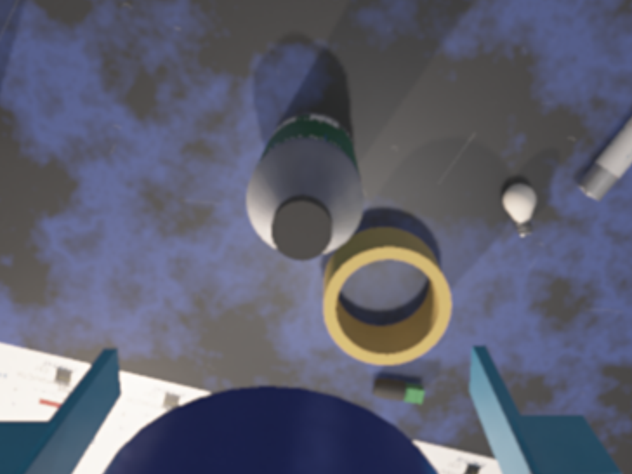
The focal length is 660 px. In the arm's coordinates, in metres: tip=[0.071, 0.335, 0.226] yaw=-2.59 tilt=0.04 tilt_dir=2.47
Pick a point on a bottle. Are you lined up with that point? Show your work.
Bottle: pixel (308, 184)
Going straight down, the gripper lands at: (313, 180)
Gap right in the image ≈ -0.002 m
Gap up in the image ≈ -0.002 m
Image right, in the arm's axes = (cos(yaw), sin(yaw)) = (cos(-2.59), sin(-2.59)) = (-0.852, -0.524)
Image up, in the arm's axes = (-sin(yaw), cos(yaw)) = (0.524, -0.852)
Move = gap right × image right + gap up × image up = -0.002 × (-0.852, -0.524) + (-0.002) × (0.524, -0.852) = (0.001, 0.003) m
Target = tip + move = (0.071, 0.335) + (0.001, 0.003) = (0.072, 0.338) m
Distance to move = √(0.001² + 0.003²) = 0.003 m
Lined up (within 0.02 m)? 0.003 < 0.02, so yes
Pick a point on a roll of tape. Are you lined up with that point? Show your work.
Roll of tape: pixel (398, 334)
Going straight down, the gripper lands at: (313, 180)
Gap right in the image ≈ 0.063 m
Gap up in the image ≈ -0.156 m
Image right, in the arm's axes = (cos(yaw), sin(yaw)) = (cos(-2.59), sin(-2.59)) = (-0.852, -0.524)
Image up, in the arm's axes = (-sin(yaw), cos(yaw)) = (0.524, -0.852)
Move = gap right × image right + gap up × image up = 0.063 × (-0.852, -0.524) + (-0.156) × (0.524, -0.852) = (-0.135, 0.100) m
Target = tip + move = (0.071, 0.335) + (-0.135, 0.100) = (-0.064, 0.435) m
Distance to move = √((-0.135)² + 0.100²) = 0.168 m
Lined up (within 0.02 m)? 0.168 ≥ 0.02, so no
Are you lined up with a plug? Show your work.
Plug: pixel (398, 391)
Going straight down, the gripper lands at: (313, 180)
Gap right in the image ≈ 0.064 m
Gap up in the image ≈ -0.209 m
Image right, in the arm's axes = (cos(yaw), sin(yaw)) = (cos(-2.59), sin(-2.59)) = (-0.852, -0.524)
Image up, in the arm's axes = (-sin(yaw), cos(yaw)) = (0.524, -0.852)
Move = gap right × image right + gap up × image up = 0.064 × (-0.852, -0.524) + (-0.209) × (0.524, -0.852) = (-0.164, 0.145) m
Target = tip + move = (0.071, 0.335) + (-0.164, 0.145) = (-0.093, 0.480) m
Distance to move = √((-0.164)² + 0.145²) = 0.219 m
Lined up (within 0.02 m)? 0.219 ≥ 0.02, so no
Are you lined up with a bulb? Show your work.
Bulb: pixel (520, 207)
Going straight down, the gripper lands at: (313, 180)
Gap right in the image ≈ 0.149 m
Gap up in the image ≈ -0.052 m
Image right, in the arm's axes = (cos(yaw), sin(yaw)) = (cos(-2.59), sin(-2.59)) = (-0.852, -0.524)
Image up, in the arm's axes = (-sin(yaw), cos(yaw)) = (0.524, -0.852)
Move = gap right × image right + gap up × image up = 0.149 × (-0.852, -0.524) + (-0.052) × (0.524, -0.852) = (-0.154, -0.034) m
Target = tip + move = (0.071, 0.335) + (-0.154, -0.034) = (-0.083, 0.301) m
Distance to move = √((-0.154)² + (-0.034)²) = 0.158 m
Lined up (within 0.02 m)? 0.158 ≥ 0.02, so no
